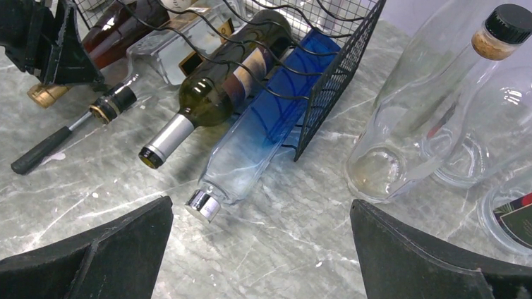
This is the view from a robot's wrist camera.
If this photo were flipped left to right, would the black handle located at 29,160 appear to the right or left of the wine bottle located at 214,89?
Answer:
right
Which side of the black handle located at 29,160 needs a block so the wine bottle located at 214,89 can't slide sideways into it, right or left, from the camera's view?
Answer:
right
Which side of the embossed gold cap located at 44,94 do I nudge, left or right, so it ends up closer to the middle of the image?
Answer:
left
